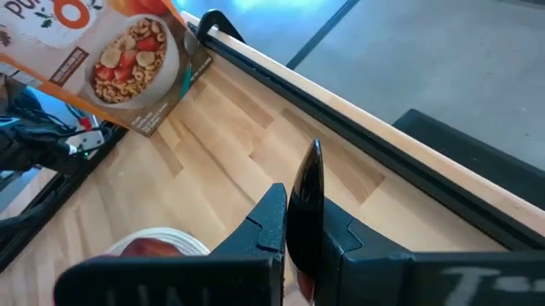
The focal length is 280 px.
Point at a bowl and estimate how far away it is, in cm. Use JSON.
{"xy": [159, 84], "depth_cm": 48.6}
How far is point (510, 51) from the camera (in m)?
1.101
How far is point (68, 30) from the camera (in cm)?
36.9
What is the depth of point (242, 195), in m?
0.378
